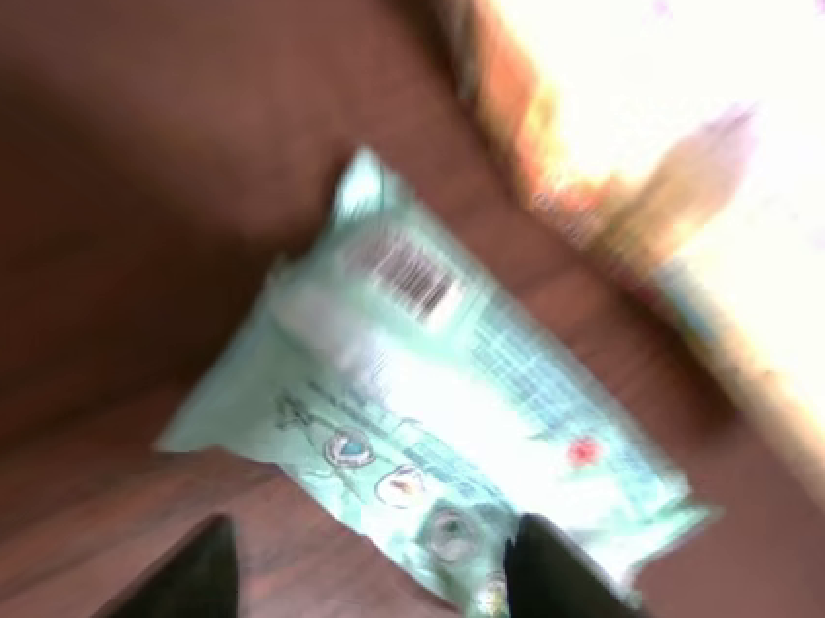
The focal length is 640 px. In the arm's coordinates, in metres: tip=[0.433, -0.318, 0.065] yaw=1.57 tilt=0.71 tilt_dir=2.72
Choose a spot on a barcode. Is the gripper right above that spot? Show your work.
Barcode: at (410, 273)
Spot straight below the gripper: (272, 507)
Error right in the image ≈ 0.025 m
Error up in the image ≈ 0.055 m
Image right, in the arm's axes = (cos(yaw), sin(yaw)) = (cos(1.57), sin(1.57)) = (0.001, 1.000)
Image up, in the arm's axes = (-sin(yaw), cos(yaw)) = (-1.000, 0.001)
Move = error right · image right + error up · image up = 0.025 · (0.001, 1.000) + 0.055 · (-1.000, 0.001) = (-0.055, 0.025) m
Target = tip + move = (0.433, -0.318) + (-0.055, 0.025) = (0.378, -0.293) m
Distance to move = √((-0.055)² + 0.025²) = 0.060 m
Lined up (within 0.02 m)? 0.060 ≥ 0.02, so no
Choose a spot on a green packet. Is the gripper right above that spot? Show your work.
Green packet: at (389, 385)
Spot straight below the gripper: (272, 507)
Error right in the image ≈ 0.018 m
Error up in the image ≈ 0.029 m
Image right, in the arm's axes = (cos(yaw), sin(yaw)) = (cos(1.57), sin(1.57)) = (0.001, 1.000)
Image up, in the arm's axes = (-sin(yaw), cos(yaw)) = (-1.000, 0.001)
Move = error right · image right + error up · image up = 0.018 · (0.001, 1.000) + 0.029 · (-1.000, 0.001) = (-0.029, 0.018) m
Target = tip + move = (0.433, -0.318) + (-0.029, 0.018) = (0.404, -0.300) m
Distance to move = √((-0.029)² + 0.018²) = 0.034 m
Lined up (within 0.02 m)? 0.034 ≥ 0.02, so no
